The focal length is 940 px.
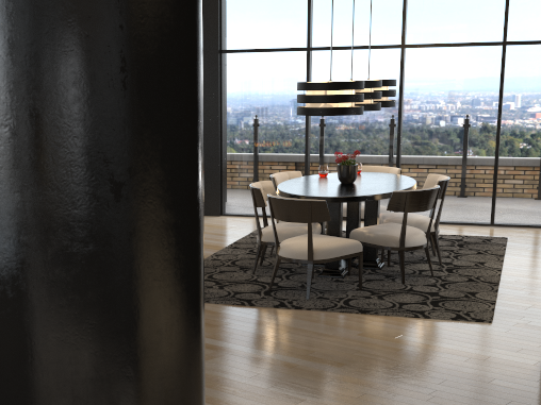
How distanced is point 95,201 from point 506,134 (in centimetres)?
916

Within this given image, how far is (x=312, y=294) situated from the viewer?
24.9 ft

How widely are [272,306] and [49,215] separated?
15.8 feet

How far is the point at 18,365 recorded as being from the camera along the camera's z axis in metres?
2.57

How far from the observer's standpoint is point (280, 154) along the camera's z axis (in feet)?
39.0

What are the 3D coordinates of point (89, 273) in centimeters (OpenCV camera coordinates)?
(-50, 19, 257)

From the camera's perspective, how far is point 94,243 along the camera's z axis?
2559mm

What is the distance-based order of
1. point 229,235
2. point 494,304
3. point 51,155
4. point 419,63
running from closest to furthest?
1. point 51,155
2. point 494,304
3. point 229,235
4. point 419,63

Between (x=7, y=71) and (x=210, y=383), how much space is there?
128 inches

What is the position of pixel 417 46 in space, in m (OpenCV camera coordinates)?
(1.65, -1.75, 11.23)

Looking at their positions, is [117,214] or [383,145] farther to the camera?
[383,145]

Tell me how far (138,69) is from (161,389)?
915 millimetres

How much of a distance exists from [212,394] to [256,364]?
64cm

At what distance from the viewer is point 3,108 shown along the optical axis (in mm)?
2478

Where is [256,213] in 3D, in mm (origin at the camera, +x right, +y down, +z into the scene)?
(-129, 96, 8303)

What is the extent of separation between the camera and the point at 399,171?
9.77m

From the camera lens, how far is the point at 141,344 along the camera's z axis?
265cm

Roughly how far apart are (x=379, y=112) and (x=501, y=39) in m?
1.52

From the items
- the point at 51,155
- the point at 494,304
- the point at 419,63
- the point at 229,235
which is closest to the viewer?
the point at 51,155

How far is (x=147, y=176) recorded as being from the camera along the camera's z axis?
8.56 ft

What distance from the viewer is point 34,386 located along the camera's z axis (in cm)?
258

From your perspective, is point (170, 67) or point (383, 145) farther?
point (383, 145)

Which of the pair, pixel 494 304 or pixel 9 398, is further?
pixel 494 304
